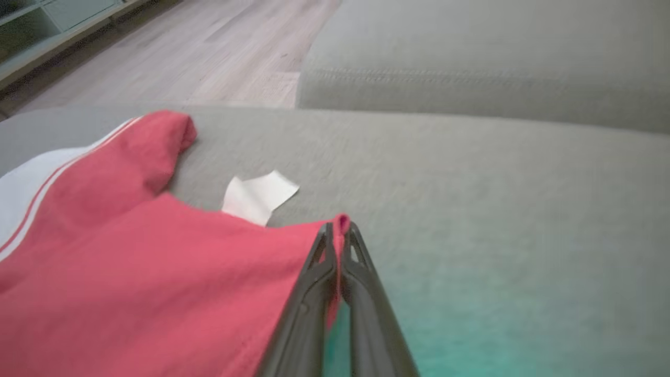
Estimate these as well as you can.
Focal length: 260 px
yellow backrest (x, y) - can't see any yellow backrest
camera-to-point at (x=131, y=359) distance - 9.6cm
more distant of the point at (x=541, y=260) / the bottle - not visible
